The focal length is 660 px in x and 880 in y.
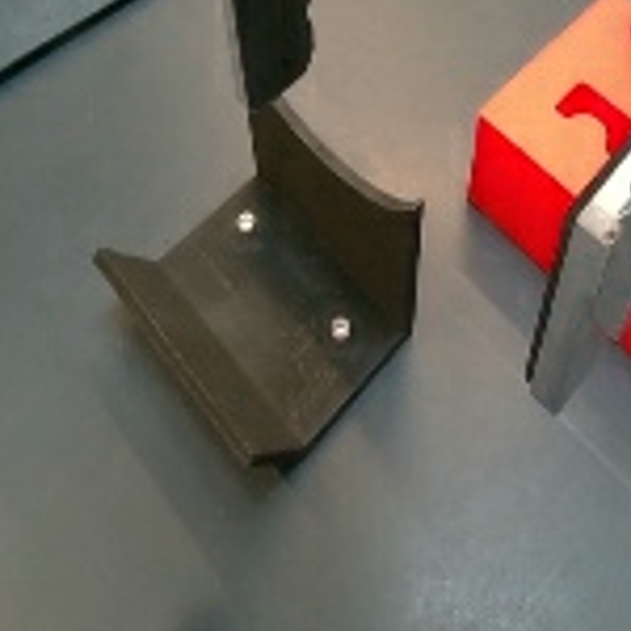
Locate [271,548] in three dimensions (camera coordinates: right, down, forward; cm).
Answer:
(-1.9, 7.8, 29.4)

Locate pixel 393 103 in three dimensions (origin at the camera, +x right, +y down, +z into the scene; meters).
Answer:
(0.050, -0.102, 0.419)

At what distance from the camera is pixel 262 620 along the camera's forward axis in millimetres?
280

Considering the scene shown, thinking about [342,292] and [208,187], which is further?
[208,187]

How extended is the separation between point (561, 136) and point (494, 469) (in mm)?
132

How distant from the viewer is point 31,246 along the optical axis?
1.253 ft

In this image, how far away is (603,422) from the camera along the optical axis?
1.016 ft

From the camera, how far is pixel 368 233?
0.317m

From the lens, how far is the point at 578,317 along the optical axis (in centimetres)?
11.8

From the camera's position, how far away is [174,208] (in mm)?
388

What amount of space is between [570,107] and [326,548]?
22.2 centimetres

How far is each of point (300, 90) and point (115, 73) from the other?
0.404ft

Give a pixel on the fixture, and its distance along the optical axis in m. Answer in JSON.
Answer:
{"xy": [275, 309], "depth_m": 0.343}

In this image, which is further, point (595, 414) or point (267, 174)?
point (267, 174)

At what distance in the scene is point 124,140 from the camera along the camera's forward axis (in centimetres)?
41.6

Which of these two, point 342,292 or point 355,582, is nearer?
point 355,582

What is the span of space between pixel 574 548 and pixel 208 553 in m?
0.163

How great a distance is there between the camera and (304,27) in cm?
16.5
